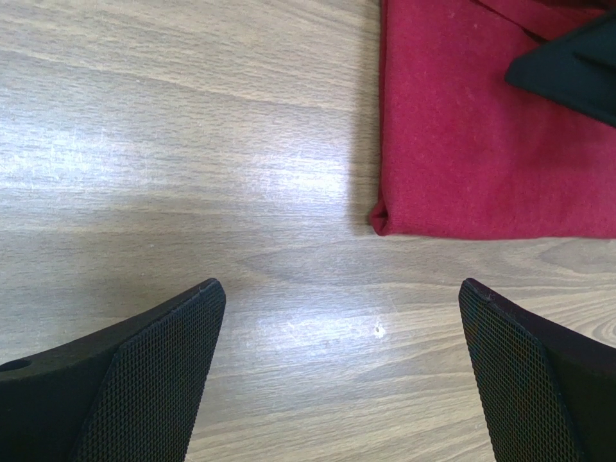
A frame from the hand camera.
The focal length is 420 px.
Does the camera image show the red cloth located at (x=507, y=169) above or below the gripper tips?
above

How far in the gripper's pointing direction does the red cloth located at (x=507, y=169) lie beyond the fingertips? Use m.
0.121 metres

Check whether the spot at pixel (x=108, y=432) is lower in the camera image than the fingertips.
yes

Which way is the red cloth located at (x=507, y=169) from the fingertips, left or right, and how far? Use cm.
right: 10.0 centimetres

